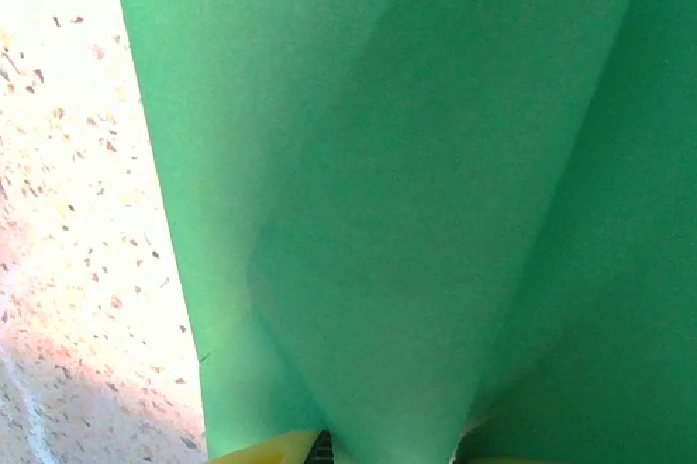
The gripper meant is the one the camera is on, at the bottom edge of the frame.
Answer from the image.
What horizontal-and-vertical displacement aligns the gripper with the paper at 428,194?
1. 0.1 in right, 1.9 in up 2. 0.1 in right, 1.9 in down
1
